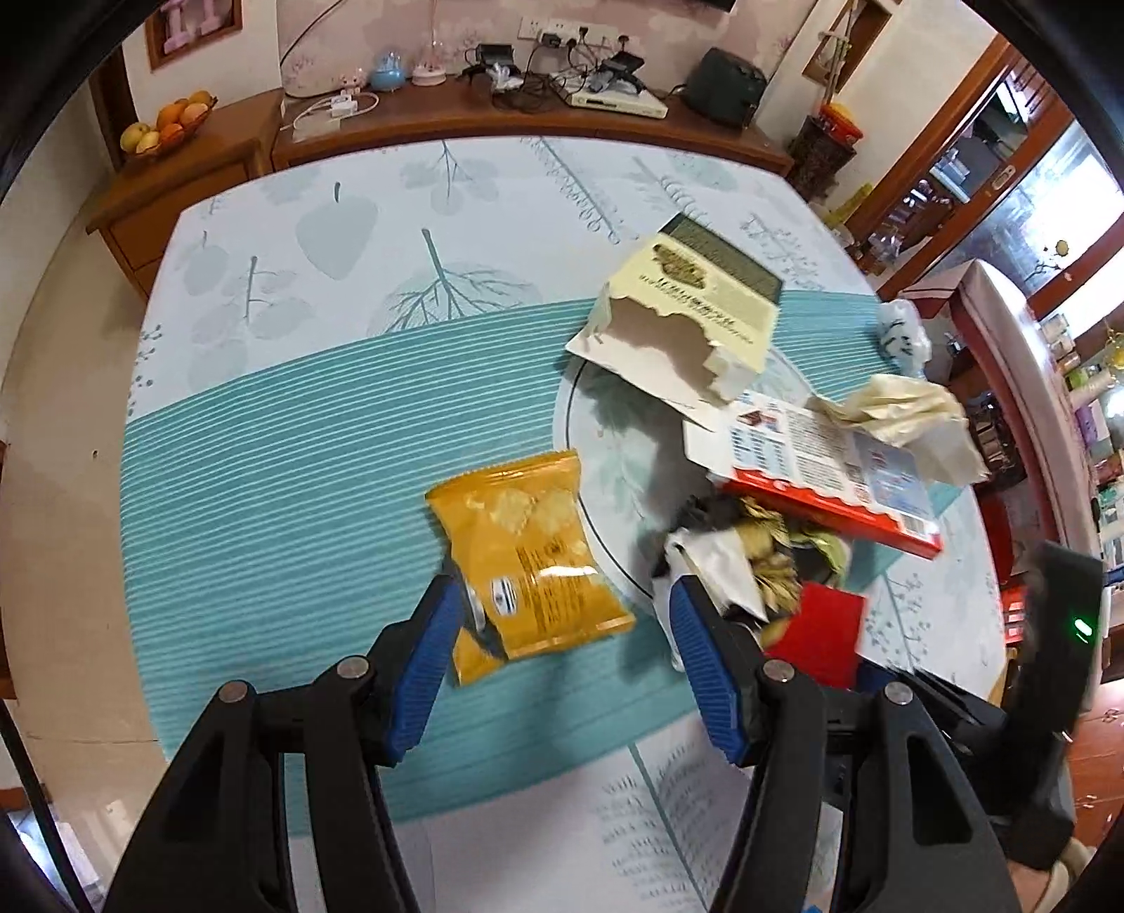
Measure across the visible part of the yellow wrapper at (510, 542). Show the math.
Actual size ≈ 7.7 cm
Edge pixels: (486, 468), (547, 651)
Size in pixels = √((547 - 486)² + (651 - 468)²) = 193 px
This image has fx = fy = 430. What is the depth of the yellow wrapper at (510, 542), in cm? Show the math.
Distance from the camera = focal length · actual size / size in pixels = 430 · 7.7 / 193 = 17.2 cm
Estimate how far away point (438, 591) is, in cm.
10.5
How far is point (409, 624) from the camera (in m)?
0.090
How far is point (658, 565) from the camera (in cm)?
18.6
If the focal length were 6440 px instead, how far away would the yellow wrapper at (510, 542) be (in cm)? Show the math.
Distance from the camera = focal length · actual size / size in pixels = 6440 · 7.7 / 193 = 256.9 cm
